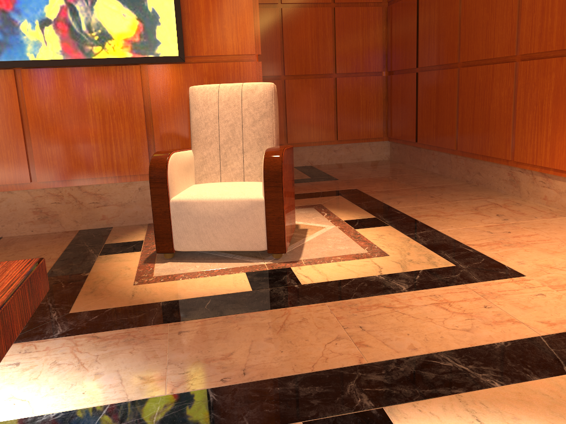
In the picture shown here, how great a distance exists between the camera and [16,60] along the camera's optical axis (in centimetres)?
312

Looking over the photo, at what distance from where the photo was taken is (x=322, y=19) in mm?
5691

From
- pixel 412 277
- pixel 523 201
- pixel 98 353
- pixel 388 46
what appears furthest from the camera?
pixel 388 46

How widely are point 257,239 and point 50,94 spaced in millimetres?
1781

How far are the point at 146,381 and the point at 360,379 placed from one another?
68 cm

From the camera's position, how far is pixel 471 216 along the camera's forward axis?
3386mm

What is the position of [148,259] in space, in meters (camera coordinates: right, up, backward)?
(-0.77, -0.38, -2.79)

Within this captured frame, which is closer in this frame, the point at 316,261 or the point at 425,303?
the point at 425,303

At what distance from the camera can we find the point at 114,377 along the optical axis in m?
1.61

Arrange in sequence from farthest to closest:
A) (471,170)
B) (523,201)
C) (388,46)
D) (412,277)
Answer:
(388,46) > (471,170) > (523,201) > (412,277)

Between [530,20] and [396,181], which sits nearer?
[530,20]

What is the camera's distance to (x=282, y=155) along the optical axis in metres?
2.59

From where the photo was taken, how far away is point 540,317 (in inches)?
74.3

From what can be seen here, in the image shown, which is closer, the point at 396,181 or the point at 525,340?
the point at 525,340

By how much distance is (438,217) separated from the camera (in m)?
3.40

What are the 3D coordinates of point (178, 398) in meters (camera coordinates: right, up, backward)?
(-0.32, -0.62, -1.48)

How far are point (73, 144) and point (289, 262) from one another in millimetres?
1774

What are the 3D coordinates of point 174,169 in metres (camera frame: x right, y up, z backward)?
(-0.60, 0.13, -2.72)

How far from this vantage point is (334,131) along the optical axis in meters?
6.00

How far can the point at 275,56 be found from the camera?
566 cm

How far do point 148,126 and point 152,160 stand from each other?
0.85 metres

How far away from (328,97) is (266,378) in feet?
15.4

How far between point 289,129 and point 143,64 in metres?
2.71
